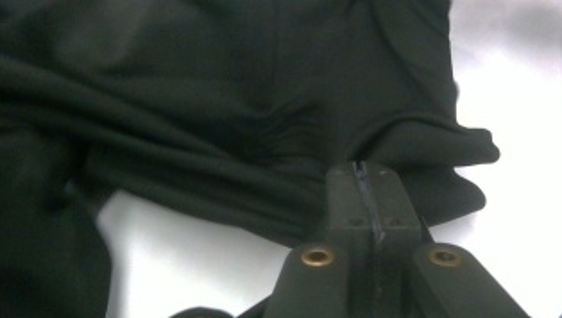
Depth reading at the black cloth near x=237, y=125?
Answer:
Its depth is about 0.165 metres.
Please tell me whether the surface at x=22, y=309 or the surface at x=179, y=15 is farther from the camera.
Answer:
It would be the surface at x=179, y=15.
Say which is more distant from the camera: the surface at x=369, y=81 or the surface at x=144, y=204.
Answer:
The surface at x=369, y=81 is deeper.
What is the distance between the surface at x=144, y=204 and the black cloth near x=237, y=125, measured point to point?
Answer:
Best guess: 0.048 metres.
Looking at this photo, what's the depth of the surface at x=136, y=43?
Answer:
0.178 metres from the camera.
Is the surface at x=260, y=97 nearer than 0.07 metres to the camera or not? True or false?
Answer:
false
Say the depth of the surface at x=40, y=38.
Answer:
Depth: 0.183 metres.
